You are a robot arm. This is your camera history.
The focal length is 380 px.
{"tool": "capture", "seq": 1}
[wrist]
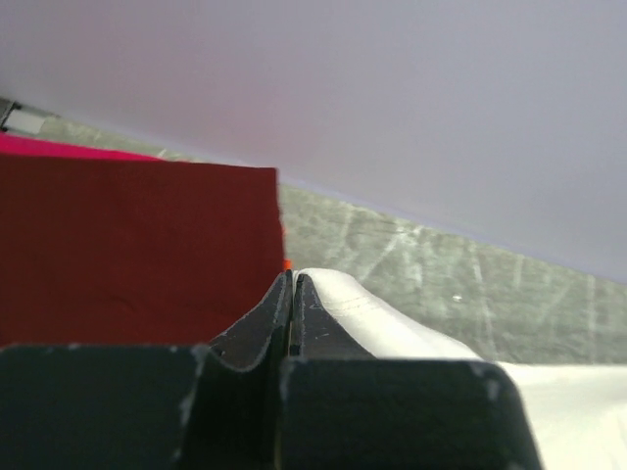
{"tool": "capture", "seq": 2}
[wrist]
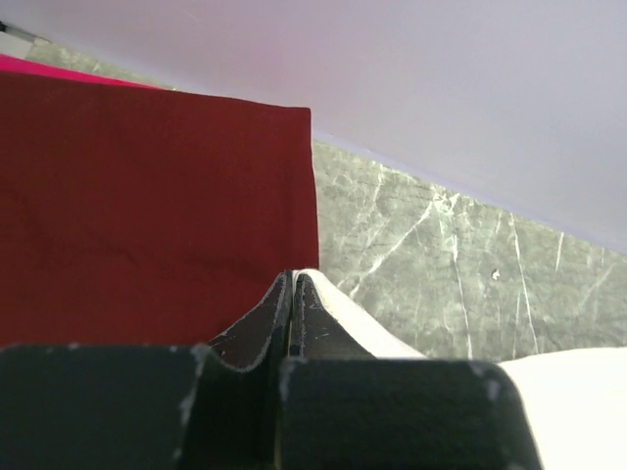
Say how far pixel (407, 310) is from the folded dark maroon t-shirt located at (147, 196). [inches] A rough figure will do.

Around 10 inches.

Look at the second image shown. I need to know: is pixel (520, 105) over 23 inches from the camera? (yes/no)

no

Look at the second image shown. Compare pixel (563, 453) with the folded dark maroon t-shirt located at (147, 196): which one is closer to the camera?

The folded dark maroon t-shirt located at (147, 196), by the look of it.

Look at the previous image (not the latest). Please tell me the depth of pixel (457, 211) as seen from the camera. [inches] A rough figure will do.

I'd say 19 inches.

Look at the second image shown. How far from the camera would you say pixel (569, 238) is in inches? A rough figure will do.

20 inches or so.

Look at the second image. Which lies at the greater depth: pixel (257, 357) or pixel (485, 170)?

Pixel (485, 170) is further.

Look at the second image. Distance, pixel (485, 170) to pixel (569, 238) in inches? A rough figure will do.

~8 inches

